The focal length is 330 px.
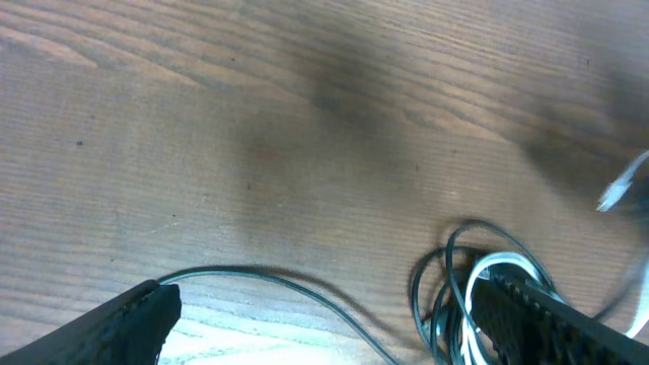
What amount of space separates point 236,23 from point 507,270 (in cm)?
30.1

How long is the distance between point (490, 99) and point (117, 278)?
0.33 m

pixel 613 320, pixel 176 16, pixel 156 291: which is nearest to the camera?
pixel 156 291

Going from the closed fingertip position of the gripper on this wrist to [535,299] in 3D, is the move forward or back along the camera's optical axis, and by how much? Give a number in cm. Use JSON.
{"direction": "back", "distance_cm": 2.2}

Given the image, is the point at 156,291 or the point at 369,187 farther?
the point at 369,187

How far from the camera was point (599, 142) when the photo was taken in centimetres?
31.4

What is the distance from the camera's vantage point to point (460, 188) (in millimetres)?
279

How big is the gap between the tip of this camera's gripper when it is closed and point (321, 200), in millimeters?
162

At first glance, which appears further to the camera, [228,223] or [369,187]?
[369,187]

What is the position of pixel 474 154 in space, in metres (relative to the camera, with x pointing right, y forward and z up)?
(0.128, 0.287, 0.025)

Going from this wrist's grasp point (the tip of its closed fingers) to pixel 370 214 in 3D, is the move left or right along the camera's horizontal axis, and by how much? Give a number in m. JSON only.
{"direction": "right", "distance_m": 0.035}

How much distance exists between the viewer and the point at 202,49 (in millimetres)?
257

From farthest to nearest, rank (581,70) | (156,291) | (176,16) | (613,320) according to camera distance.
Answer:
(581,70)
(613,320)
(176,16)
(156,291)

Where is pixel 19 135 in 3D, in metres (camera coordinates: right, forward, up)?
(-0.212, 0.225, 0.033)

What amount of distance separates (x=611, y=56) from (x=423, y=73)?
215 millimetres

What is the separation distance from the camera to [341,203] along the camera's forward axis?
25.8 cm

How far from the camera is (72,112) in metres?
0.23

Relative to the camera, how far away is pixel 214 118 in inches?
9.86

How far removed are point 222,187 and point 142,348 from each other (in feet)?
0.55

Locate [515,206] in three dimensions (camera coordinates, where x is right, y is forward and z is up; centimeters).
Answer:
(16.5, 28.6, -2.0)

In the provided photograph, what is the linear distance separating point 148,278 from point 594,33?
0.47 meters

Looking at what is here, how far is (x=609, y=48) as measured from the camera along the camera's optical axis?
0.34m

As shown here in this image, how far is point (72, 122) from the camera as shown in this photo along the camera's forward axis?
0.761 feet

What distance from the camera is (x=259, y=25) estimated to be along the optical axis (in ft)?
0.88

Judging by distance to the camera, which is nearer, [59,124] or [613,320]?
[59,124]

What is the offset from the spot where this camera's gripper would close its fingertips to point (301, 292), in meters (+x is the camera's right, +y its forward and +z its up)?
(-0.018, 0.147, -0.047)

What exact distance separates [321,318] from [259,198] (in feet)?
0.33
